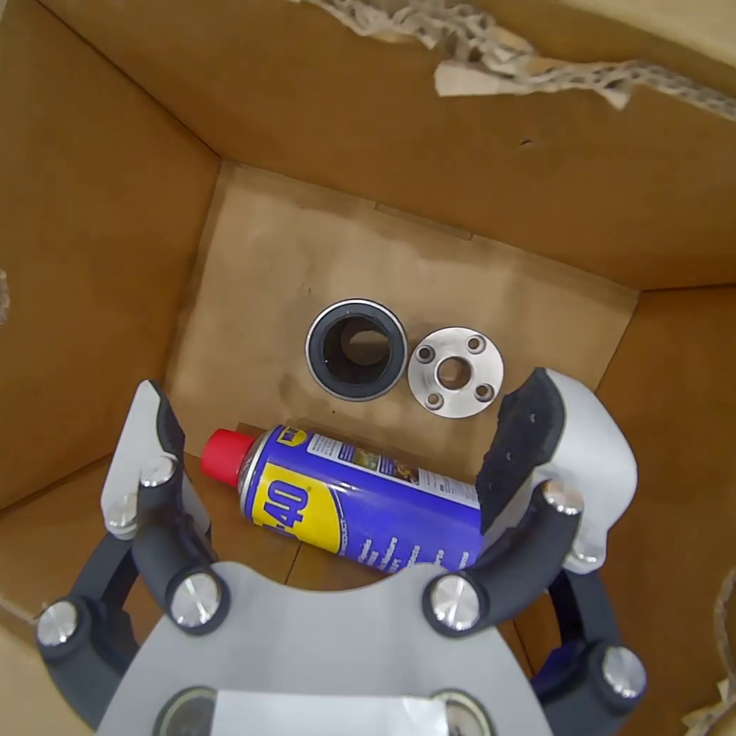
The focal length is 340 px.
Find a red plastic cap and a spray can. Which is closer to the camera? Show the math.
Red plastic cap: pixel (224, 453), depth ≈ 21.1 cm
Spray can: pixel (383, 513), depth ≈ 18.2 cm
Compare the depths: 18.2 < 21.1
Closer to the camera: spray can
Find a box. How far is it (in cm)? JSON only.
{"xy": [135, 190], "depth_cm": 17.3}
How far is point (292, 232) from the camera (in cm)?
22.7
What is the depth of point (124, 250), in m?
0.180
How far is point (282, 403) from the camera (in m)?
0.246
